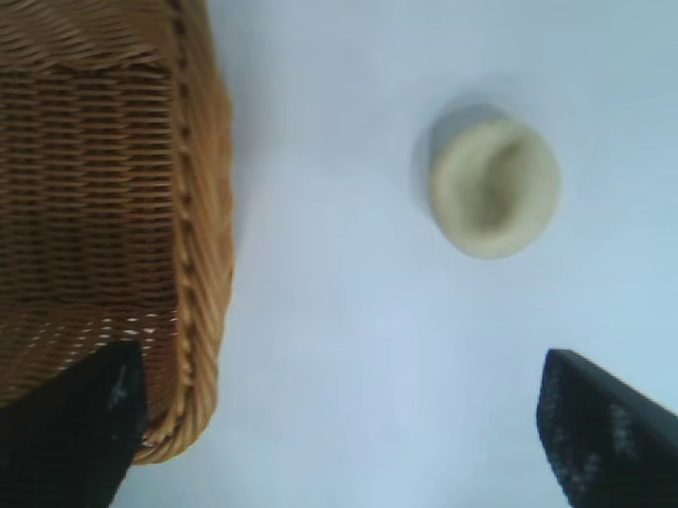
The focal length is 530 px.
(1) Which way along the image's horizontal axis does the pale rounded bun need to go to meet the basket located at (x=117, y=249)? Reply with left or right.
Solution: left
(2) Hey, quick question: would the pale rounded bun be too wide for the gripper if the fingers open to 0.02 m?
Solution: Yes
